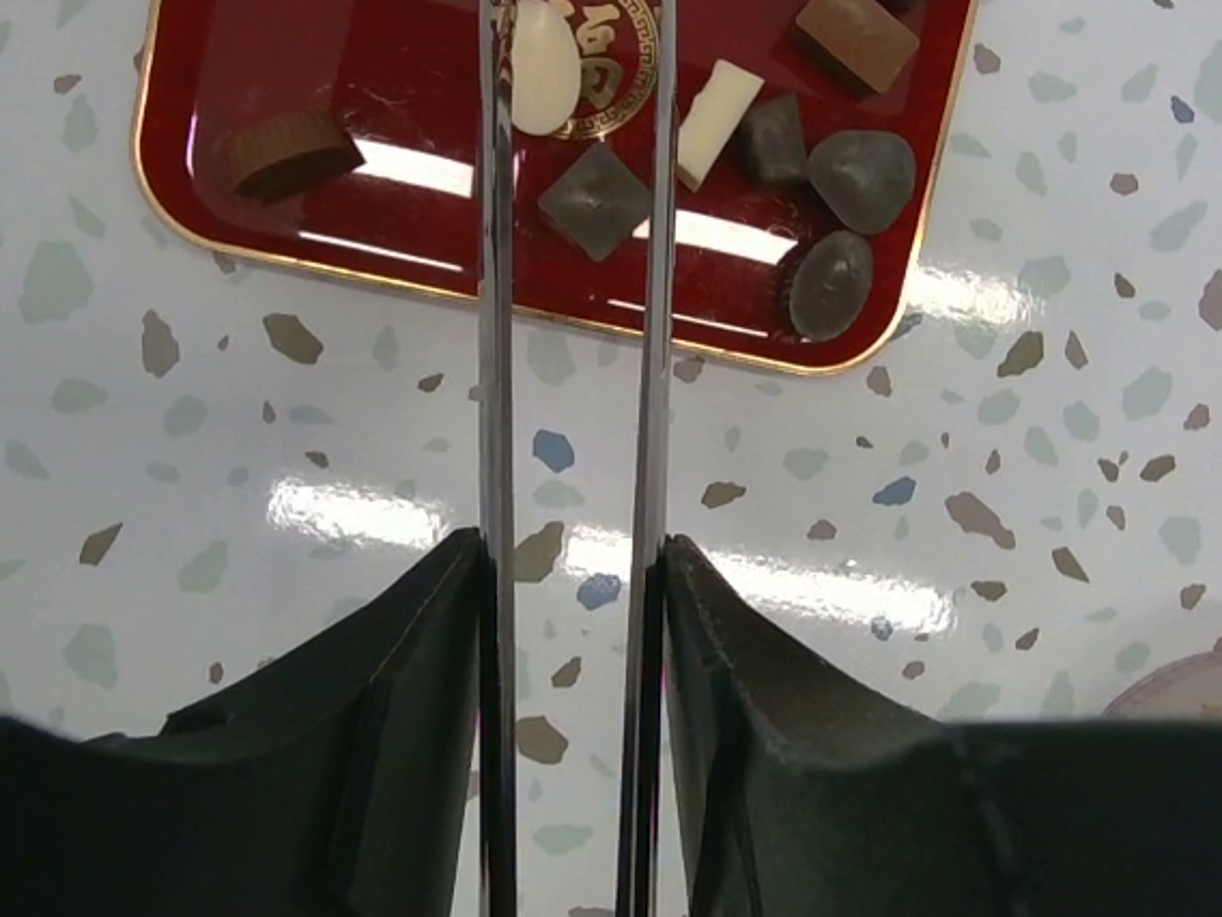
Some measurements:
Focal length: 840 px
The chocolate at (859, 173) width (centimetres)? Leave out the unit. 3.1
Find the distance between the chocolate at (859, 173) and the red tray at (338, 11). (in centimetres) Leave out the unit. 17.0
